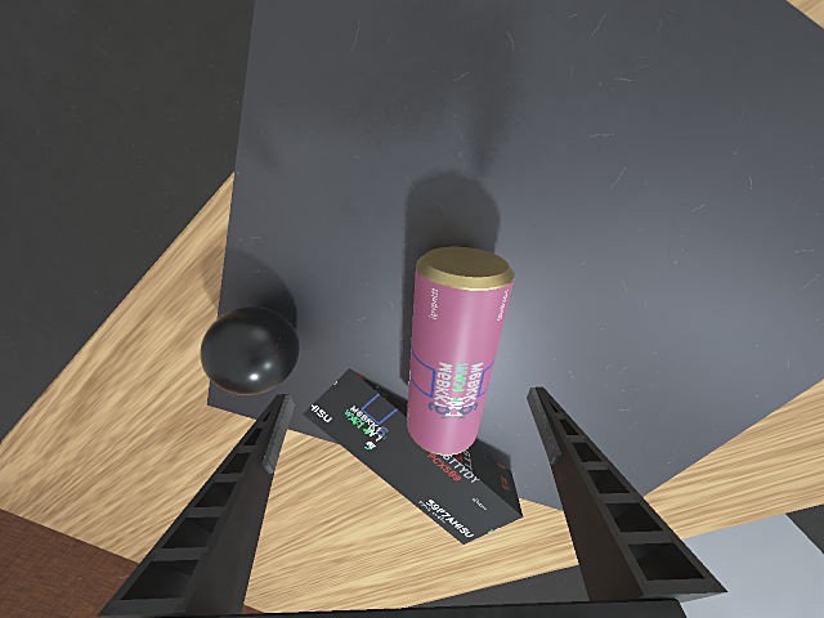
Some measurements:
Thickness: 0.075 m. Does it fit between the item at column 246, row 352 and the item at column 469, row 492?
no
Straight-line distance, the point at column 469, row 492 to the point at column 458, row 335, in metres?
0.184
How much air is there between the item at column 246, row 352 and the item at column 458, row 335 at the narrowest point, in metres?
0.074
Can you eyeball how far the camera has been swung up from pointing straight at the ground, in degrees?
30
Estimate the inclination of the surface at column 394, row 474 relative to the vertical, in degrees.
78
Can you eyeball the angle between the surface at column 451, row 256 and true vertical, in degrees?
0
